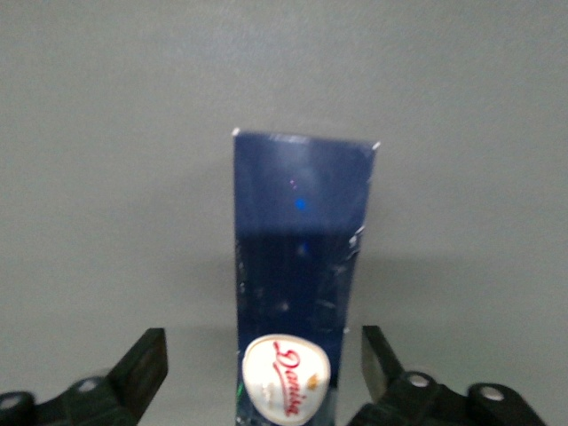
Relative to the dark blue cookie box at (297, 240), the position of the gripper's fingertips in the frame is lower.
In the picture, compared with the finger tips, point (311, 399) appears lower.
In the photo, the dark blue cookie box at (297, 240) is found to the right of the gripper.
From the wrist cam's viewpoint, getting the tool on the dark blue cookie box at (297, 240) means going up.
